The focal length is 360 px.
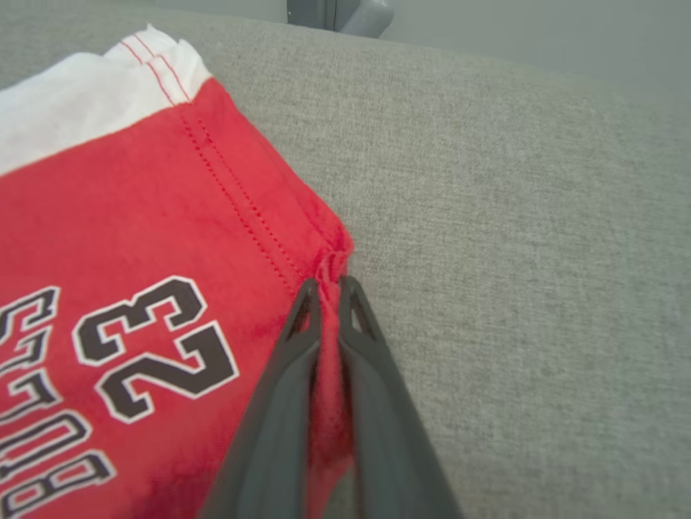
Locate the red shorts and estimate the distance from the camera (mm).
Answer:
[72,231], 116 mm

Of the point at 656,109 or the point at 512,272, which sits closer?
the point at 512,272

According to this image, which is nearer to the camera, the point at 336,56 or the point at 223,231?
the point at 223,231

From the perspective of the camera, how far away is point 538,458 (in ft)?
0.366

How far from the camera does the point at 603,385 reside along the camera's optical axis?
0.405 feet

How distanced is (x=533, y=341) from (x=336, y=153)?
0.100 m

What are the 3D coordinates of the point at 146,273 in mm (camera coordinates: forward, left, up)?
(111, 65, -5)

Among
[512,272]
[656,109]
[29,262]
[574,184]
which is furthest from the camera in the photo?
[656,109]

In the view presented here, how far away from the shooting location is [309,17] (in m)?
0.413

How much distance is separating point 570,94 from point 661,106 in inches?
1.98

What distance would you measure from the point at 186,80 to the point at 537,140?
6.31 inches

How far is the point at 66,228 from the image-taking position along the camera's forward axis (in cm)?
11.6

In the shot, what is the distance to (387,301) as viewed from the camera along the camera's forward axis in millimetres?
122

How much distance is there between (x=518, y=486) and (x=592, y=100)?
0.175 metres

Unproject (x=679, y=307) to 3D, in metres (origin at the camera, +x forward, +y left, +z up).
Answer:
(0.140, -0.126, -0.018)

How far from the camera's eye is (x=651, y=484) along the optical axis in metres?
0.114

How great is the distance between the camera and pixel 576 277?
0.452ft

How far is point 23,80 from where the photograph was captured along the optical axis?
14.1 cm
